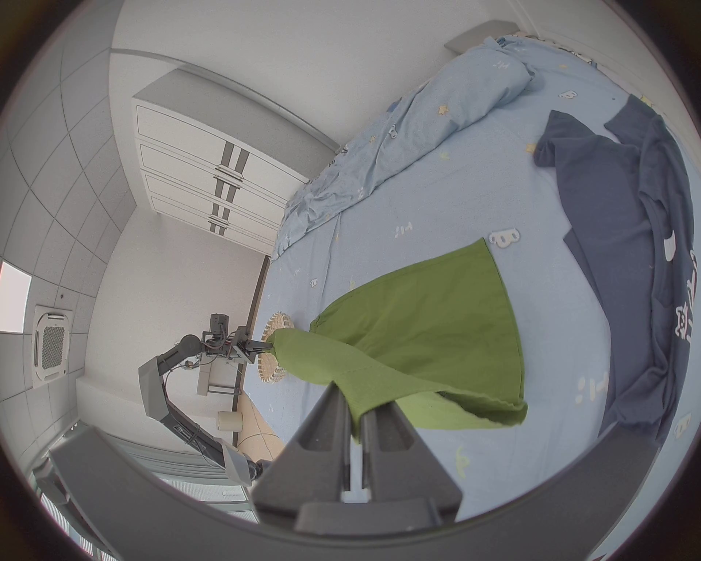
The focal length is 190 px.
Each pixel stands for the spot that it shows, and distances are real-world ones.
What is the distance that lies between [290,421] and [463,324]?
630 mm

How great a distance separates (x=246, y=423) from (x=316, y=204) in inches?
132.65

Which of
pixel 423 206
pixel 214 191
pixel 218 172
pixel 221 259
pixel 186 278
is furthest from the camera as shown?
pixel 221 259

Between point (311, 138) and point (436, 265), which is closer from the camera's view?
point (436, 265)

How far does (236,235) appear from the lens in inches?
82.55

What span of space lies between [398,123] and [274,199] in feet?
4.242

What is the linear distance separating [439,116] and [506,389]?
0.617m

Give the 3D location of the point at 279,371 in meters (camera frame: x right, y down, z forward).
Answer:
(-0.232, 0.297, 0.570)

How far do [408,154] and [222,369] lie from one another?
3877 millimetres

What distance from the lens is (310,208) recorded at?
0.894 metres

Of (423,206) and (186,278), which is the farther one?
(186,278)

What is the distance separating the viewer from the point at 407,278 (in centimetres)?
38.7

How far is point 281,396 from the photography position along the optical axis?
64.6 cm

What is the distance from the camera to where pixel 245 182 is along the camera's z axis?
51.52 inches

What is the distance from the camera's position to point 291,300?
836 millimetres

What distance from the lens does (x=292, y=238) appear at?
41.61 inches

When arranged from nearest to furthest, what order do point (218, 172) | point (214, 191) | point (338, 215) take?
point (338, 215) < point (218, 172) < point (214, 191)

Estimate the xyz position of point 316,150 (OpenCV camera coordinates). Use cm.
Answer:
(-27.1, -108.4, 136.6)

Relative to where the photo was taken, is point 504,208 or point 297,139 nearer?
point 504,208

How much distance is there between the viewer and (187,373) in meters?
2.288

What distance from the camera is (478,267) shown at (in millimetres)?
278

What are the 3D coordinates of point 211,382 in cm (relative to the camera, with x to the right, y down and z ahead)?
(-241.0, 175.4, 260.6)

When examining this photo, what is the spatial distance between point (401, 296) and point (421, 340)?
4.01 inches
